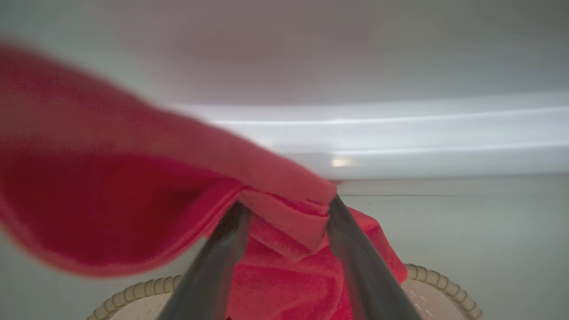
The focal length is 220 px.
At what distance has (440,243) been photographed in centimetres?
27.8

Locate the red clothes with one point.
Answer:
(111, 200)
